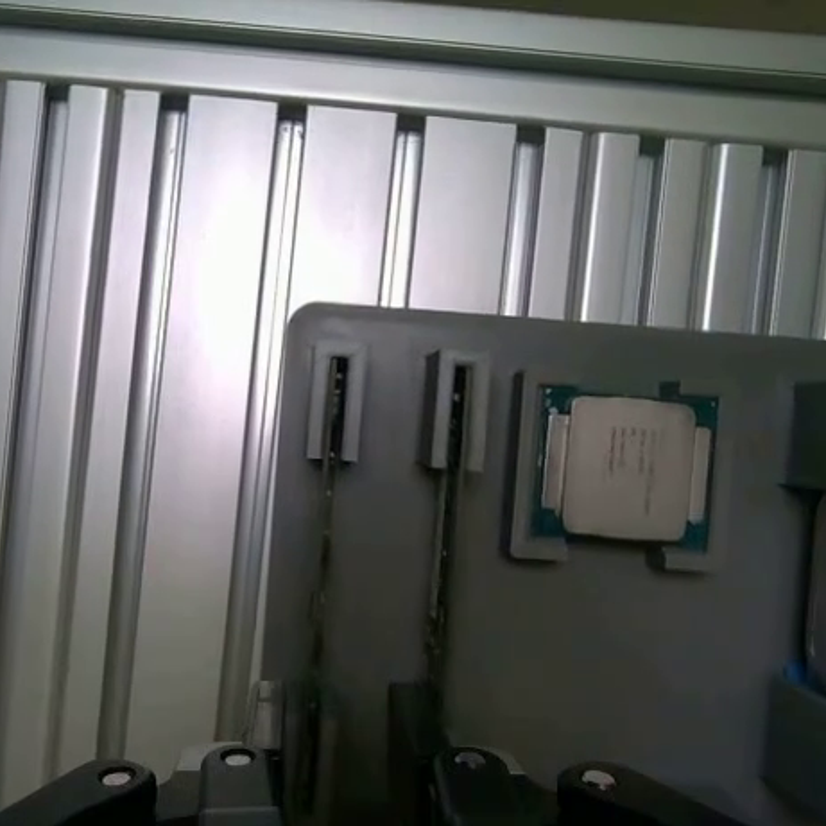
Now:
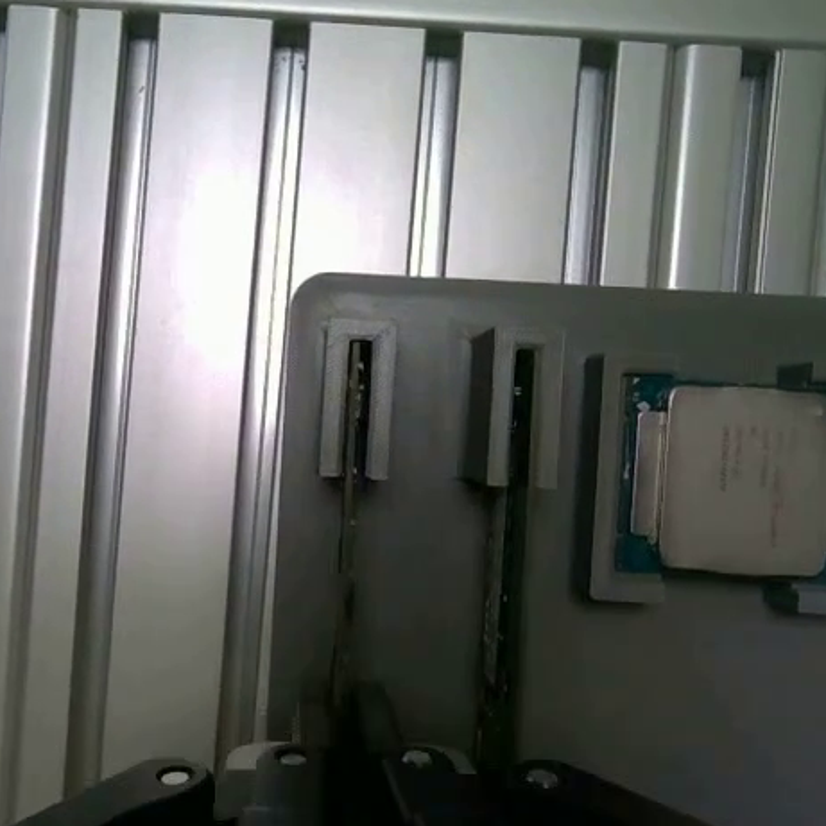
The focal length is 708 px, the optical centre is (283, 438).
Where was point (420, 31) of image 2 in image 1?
[392, 114]
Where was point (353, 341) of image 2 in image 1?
[334, 357]
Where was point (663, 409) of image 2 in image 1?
[568, 413]
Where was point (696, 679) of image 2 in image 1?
[593, 622]
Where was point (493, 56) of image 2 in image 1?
[449, 134]
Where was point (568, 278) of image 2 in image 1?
[504, 310]
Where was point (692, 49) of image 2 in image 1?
[602, 136]
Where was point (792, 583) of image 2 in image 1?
[662, 546]
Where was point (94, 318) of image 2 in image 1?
[132, 332]
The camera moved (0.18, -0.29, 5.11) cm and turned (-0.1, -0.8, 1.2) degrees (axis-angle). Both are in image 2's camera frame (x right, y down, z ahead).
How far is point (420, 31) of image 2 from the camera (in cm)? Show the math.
In image 1: (392, 114)
Lens distortion: small
Without the rotation = (392, 114) rotated by (0.1, 0.8, -1.2) degrees = (395, 109)
Disparity in y = 109 − 31 = 78 px
Pixels from centre = 109 − 438 = -329 px
Depth = (focal length × move down − pixels from centre × move ahead) ÷ disparity = (708 × (-0.29) − (-329) × 5.11) ÷ 78 = (-205.32 − (-1681.19)) ÷ 78 = 1475.87 ÷ 78 = 18.9 cm
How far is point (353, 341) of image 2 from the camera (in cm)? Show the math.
In image 1: (334, 357)
Lens distortion: small
Without the rotation = (334, 357) rotated by (0.1, 0.8, -1.2) degrees = (342, 355)
Disparity in y = 355 − 341 = 14 px
Pixels from centre = 355 − 438 = -83 px
Depth = (focal length × move down − pixels from centre × move ahead) ÷ disparity = (708 × (-0.29) − (-83) × 5.11) ÷ 14 = (-205.32 − (-424.13)) ÷ 14 = 218.81 ÷ 14 = 15.6 cm
